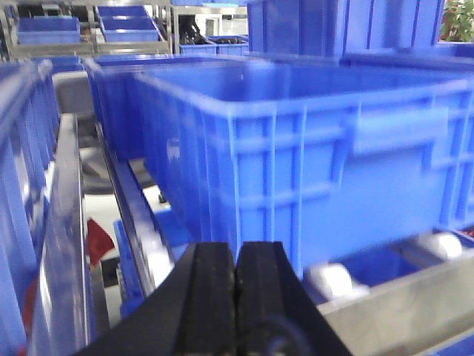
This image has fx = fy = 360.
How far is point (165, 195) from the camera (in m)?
0.50
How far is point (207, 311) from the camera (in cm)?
7.9
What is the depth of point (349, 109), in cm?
29.3
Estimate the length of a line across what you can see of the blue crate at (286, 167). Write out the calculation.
Physical size ≈ 40.1 cm
Edge pixels: (147, 161), (449, 176)
Apparent size = √((449 − 147)² + (176 − 161)²) = 302 px
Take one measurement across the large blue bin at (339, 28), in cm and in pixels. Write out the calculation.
Physical size ≈ 49.3 cm
Edge pixels: (249, 28), (439, 28)
Apparent size = 439 − 249 = 190 px
